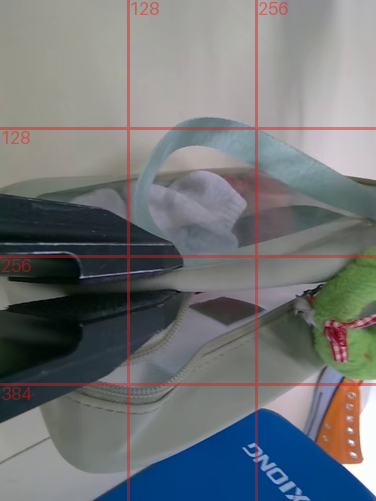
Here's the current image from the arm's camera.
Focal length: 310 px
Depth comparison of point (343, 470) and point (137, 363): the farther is point (343, 470).
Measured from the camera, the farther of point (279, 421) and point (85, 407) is point (279, 421).
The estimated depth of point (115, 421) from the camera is 0.092m.
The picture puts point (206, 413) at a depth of 0.123m.
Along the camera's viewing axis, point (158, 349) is 0.096m out.
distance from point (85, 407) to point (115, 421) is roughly 0.011m
